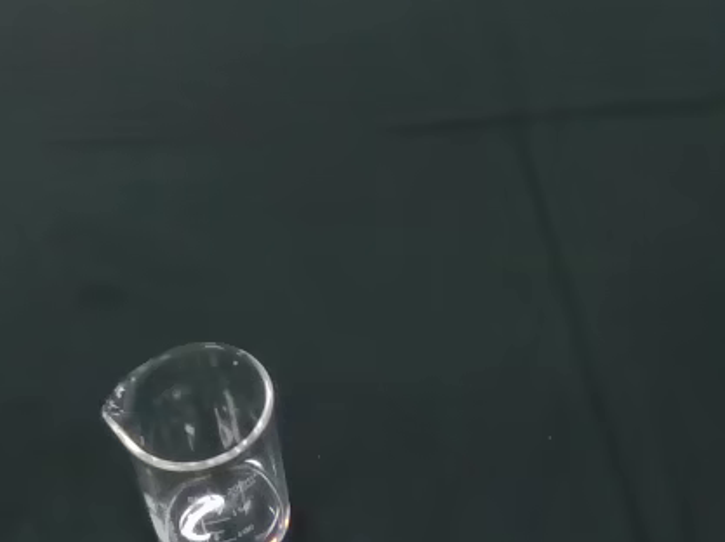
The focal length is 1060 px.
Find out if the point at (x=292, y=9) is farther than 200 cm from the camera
No

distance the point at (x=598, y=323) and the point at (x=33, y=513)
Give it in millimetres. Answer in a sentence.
In the real scene, the point at (x=598, y=323) and the point at (x=33, y=513) are separated by 320 mm, point to point.

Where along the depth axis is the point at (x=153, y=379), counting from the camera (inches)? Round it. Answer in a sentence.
In camera coordinates, the point at (x=153, y=379) has a depth of 19 in.

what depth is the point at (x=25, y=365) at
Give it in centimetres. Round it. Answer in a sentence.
The point at (x=25, y=365) has a depth from the camera of 61 cm.

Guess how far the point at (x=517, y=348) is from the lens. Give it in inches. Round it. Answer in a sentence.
The range from the camera to the point at (x=517, y=348) is 24 in.

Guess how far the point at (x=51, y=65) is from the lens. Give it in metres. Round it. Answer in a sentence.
From where the picture was taken, the point at (x=51, y=65) is about 0.82 m away.

